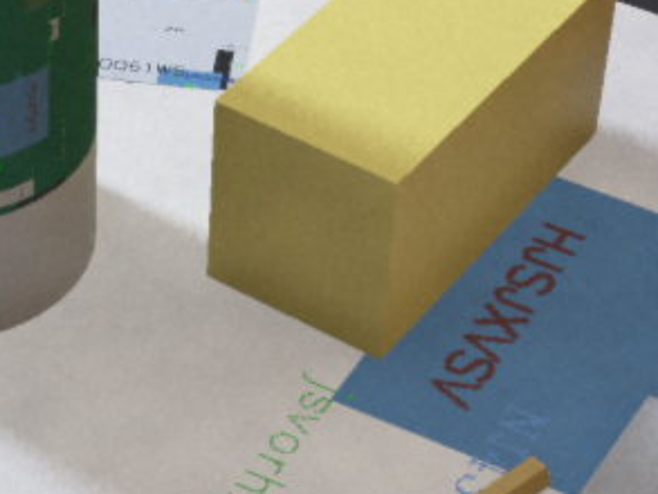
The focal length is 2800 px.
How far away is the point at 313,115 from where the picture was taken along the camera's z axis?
714mm

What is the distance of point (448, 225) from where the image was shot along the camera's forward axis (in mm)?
738

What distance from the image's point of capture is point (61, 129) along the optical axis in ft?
2.320

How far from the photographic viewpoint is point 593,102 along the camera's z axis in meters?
0.799

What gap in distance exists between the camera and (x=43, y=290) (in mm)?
736

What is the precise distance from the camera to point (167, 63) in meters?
0.824

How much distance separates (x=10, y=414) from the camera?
0.712 m

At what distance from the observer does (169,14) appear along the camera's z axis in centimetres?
84.3

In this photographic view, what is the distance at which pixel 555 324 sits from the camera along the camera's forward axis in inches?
29.50
